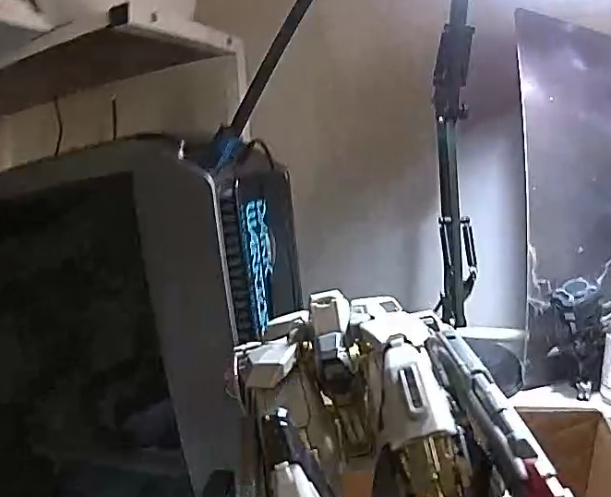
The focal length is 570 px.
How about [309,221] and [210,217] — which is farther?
[309,221]

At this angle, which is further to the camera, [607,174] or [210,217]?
[607,174]

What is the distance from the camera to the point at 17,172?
52.2 centimetres

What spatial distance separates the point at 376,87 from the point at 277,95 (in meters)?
0.124

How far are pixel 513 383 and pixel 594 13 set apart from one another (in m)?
0.440

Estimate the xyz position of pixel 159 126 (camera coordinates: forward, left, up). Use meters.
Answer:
(0.772, 0.205, 0.174)

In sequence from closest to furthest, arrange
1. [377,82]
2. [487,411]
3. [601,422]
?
[487,411]
[601,422]
[377,82]

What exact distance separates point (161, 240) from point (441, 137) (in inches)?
12.08

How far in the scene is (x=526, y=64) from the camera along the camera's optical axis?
52.1 centimetres

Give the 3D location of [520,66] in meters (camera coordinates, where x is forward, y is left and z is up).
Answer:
(0.519, -0.205, 0.186)

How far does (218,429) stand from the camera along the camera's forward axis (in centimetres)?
50.6

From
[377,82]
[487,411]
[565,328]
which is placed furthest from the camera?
[377,82]

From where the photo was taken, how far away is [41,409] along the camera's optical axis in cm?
58.6

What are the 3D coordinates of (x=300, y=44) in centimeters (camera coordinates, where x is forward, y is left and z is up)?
(68.5, 1.1, 25.6)

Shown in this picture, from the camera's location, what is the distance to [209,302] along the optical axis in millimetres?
487

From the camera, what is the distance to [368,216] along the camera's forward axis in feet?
2.285

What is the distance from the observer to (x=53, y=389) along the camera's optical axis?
1.871 ft

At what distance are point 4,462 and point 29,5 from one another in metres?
0.546

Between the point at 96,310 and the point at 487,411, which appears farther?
the point at 96,310

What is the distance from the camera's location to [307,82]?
691mm

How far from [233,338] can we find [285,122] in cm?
32.3

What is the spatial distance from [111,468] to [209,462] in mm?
143

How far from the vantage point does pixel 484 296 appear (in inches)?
26.08
